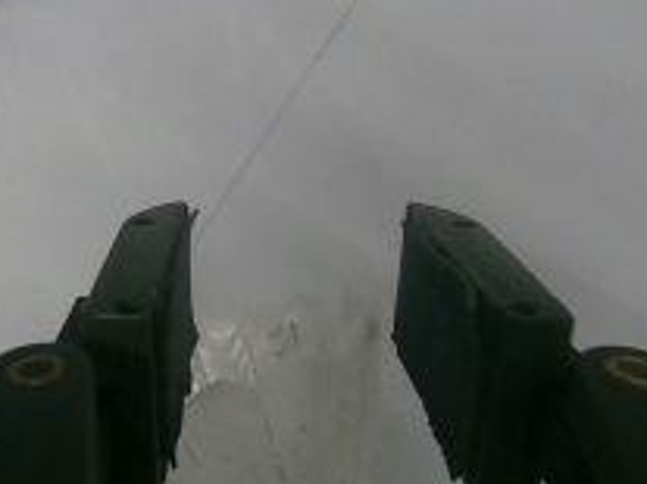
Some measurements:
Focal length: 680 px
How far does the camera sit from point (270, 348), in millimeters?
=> 151 mm, roughly.
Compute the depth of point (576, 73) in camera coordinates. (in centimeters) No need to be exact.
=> That's 17 cm.
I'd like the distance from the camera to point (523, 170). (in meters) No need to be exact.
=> The camera is 0.16 m from point (523, 170).
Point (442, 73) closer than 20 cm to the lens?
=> Yes.
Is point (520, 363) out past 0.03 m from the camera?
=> Yes.
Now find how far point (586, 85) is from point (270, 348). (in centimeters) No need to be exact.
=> Just about 10 cm.
